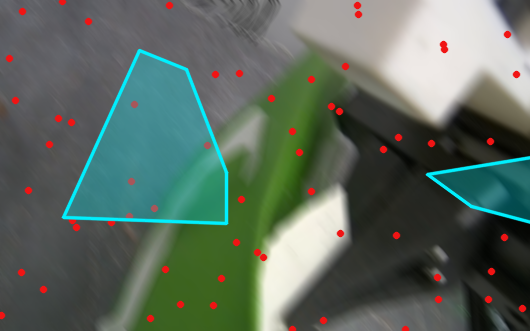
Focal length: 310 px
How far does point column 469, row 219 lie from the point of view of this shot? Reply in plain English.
Approximately 0.106 meters.
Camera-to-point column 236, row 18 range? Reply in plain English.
I'd say 0.548 meters.
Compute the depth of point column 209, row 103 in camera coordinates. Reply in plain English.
0.413 meters or so.
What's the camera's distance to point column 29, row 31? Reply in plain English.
I'd estimate 0.358 meters.
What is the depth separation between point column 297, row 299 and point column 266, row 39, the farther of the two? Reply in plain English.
My estimate is 0.437 meters.
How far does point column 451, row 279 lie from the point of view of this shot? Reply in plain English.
The depth is 0.138 meters.
